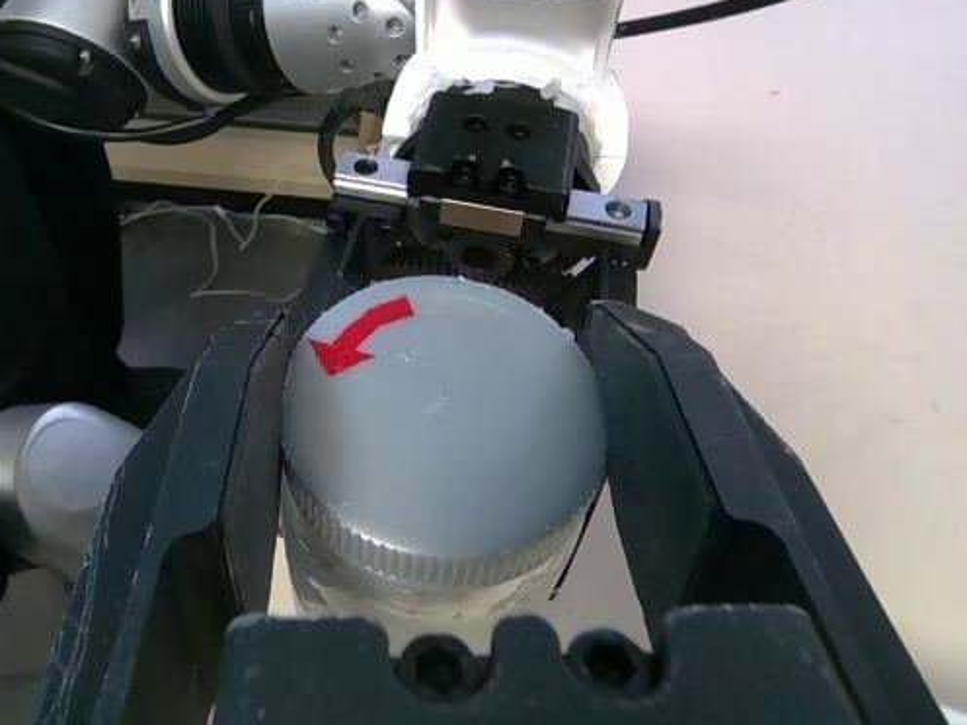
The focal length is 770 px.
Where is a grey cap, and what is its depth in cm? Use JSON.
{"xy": [443, 433], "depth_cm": 11.8}
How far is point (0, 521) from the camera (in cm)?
43.2
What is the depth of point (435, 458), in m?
0.115
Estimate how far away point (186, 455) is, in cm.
8.6
